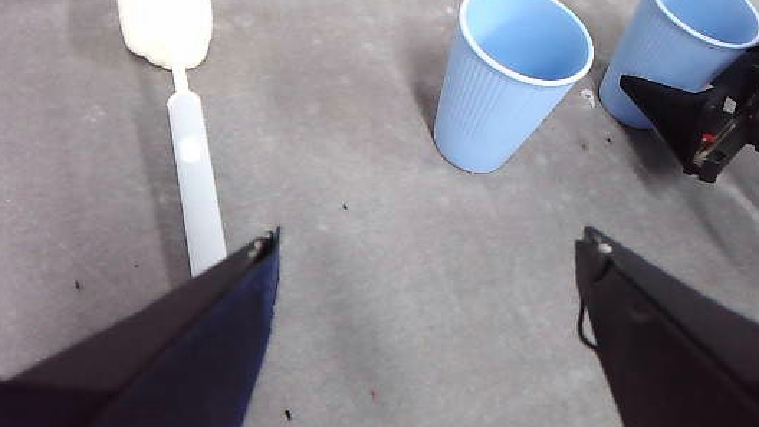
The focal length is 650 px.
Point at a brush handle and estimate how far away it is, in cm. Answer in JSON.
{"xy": [186, 118], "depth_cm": 37.9}
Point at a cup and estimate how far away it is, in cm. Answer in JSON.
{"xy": [522, 48], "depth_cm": 42.9}
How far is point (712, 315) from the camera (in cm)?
9.4
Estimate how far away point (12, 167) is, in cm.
35.6
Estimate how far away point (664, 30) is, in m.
0.424
